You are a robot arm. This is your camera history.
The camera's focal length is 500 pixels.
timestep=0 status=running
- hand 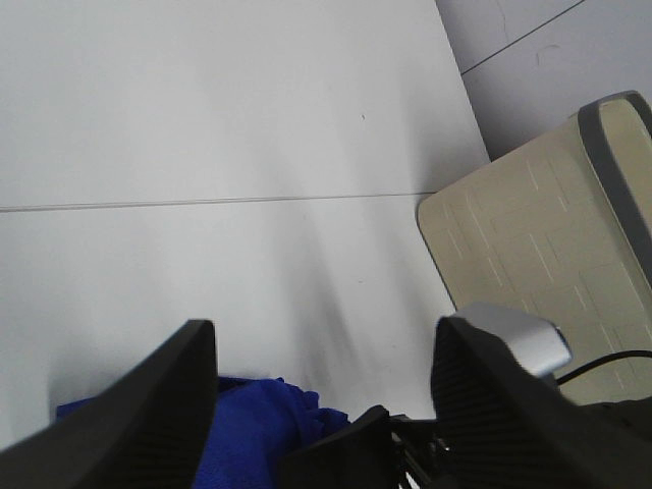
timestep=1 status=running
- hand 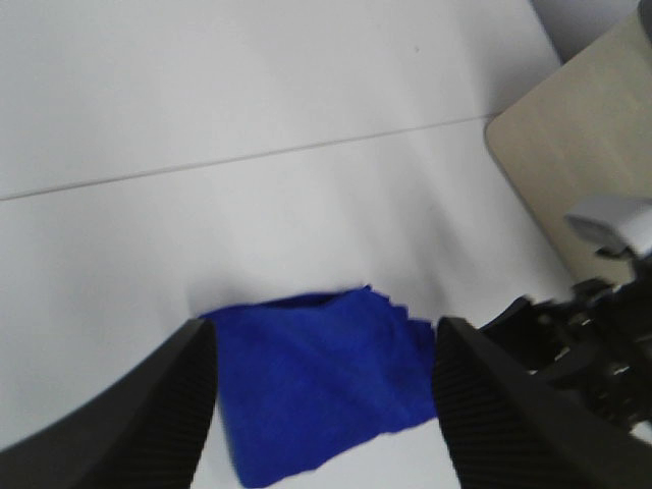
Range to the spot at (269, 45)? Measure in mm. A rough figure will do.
463
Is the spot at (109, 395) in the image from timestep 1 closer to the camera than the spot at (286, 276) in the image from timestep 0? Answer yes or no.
yes
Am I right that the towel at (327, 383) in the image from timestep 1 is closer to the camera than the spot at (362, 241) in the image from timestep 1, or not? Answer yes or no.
yes
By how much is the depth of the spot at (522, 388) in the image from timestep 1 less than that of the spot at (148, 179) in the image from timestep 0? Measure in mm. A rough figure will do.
277
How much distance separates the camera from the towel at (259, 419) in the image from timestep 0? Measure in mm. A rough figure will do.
316
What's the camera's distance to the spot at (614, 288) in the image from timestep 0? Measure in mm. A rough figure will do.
434
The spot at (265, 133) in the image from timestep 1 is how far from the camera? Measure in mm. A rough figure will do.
430
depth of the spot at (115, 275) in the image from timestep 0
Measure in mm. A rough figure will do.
326
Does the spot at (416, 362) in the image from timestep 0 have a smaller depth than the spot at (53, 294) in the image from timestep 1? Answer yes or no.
no
